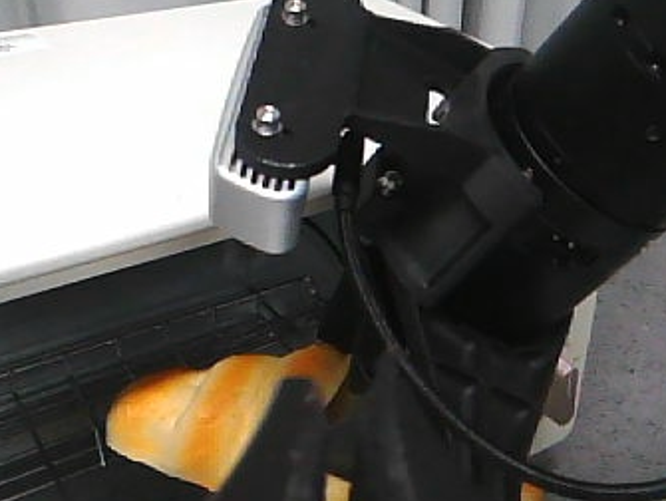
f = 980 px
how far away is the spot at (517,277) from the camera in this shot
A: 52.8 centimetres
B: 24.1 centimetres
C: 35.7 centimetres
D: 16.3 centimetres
B
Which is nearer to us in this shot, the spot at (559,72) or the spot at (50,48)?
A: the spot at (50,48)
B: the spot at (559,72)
B
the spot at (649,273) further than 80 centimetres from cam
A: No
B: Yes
A
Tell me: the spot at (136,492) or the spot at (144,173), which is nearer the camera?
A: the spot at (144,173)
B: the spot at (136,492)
A
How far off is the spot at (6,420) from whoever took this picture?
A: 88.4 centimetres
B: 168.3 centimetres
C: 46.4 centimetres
C
